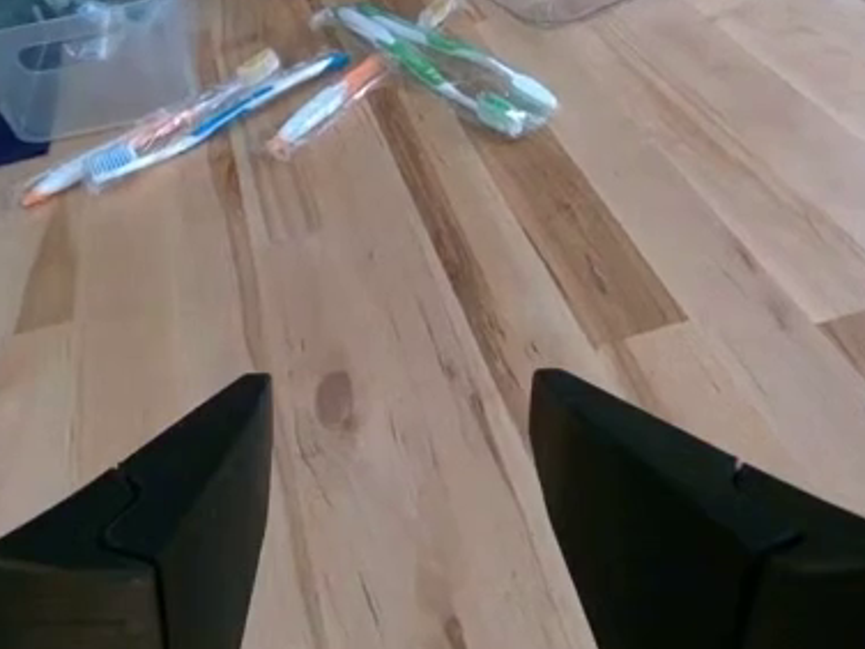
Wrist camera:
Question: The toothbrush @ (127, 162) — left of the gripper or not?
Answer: yes

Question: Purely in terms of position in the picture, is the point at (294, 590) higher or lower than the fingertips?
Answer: lower

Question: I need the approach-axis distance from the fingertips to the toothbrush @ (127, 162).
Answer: ~13.6 in

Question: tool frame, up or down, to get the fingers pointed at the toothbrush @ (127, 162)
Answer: down

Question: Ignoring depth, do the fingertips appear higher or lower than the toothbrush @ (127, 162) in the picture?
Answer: lower

